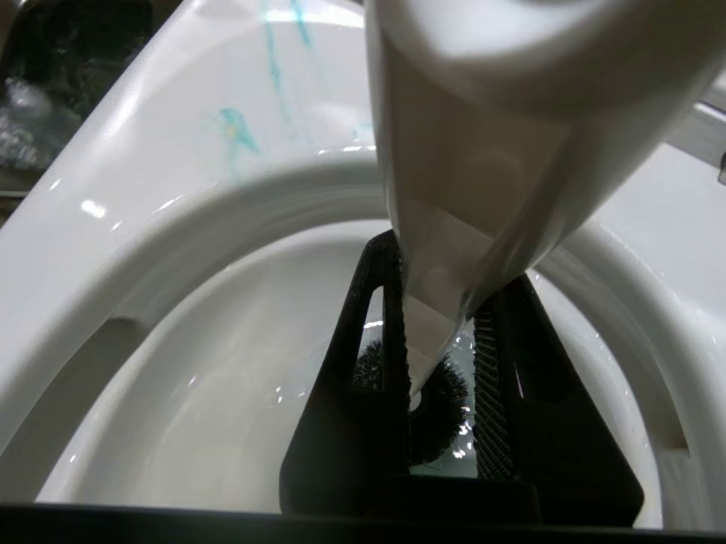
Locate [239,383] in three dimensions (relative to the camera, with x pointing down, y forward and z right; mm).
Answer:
(68, 303, -76)

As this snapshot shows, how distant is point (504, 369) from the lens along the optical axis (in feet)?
0.276

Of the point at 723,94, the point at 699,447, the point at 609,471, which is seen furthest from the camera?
the point at 699,447

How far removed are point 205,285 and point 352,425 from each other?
20.3 cm

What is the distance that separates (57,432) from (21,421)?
0.079 feet

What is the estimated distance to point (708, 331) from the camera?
0.181 metres

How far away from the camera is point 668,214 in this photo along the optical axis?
0.194 m

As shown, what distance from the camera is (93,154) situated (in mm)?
220

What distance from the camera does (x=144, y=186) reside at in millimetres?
214

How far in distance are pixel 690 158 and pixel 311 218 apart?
0.582 feet

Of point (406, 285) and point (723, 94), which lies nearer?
point (406, 285)

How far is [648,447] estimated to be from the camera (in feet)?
0.755

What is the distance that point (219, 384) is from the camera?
0.969 ft

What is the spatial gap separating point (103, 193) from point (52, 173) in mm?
27

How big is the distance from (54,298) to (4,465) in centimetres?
7.5

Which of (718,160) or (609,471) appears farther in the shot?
(718,160)

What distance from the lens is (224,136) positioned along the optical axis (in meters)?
0.218

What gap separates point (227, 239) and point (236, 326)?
6.6 centimetres

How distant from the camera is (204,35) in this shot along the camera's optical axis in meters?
0.235

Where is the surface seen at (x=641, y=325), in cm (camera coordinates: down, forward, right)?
(2.3, 20.4, 12.2)

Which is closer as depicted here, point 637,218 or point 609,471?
point 609,471

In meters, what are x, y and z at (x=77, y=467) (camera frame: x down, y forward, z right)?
(0.096, 0.243, -0.140)

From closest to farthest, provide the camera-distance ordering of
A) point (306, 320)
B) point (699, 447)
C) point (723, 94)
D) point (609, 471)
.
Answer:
point (609, 471) → point (723, 94) → point (699, 447) → point (306, 320)
